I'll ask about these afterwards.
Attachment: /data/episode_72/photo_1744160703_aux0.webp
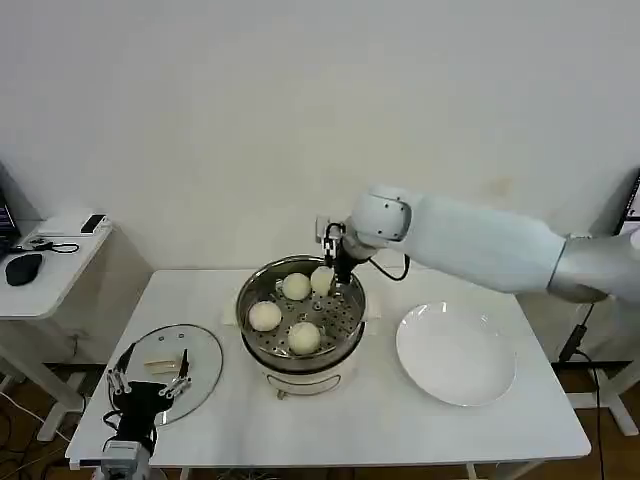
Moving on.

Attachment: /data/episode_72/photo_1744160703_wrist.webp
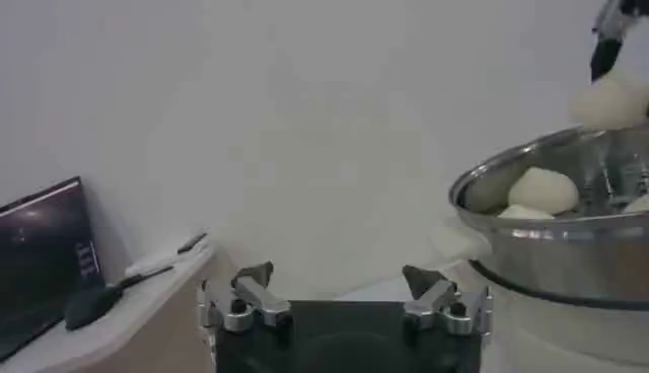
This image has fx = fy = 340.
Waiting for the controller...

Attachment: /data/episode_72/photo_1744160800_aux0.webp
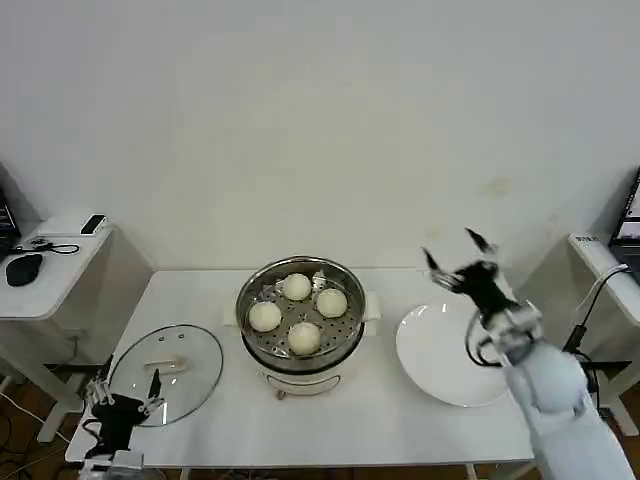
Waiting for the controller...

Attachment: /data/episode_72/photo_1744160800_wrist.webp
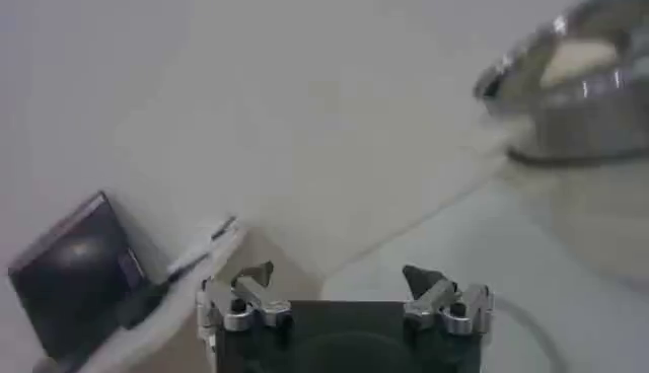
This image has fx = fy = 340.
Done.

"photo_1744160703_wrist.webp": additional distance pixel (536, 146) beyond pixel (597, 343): 18.7cm
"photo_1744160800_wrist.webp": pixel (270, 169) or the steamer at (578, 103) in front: The steamer at (578, 103)
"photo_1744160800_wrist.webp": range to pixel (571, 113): 23.9cm
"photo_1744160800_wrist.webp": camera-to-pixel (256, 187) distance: 72.8cm
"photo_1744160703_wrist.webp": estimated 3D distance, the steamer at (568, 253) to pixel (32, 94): 98.2cm
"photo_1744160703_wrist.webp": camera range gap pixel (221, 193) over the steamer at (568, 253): 49.1cm
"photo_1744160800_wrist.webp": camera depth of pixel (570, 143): 25.6cm
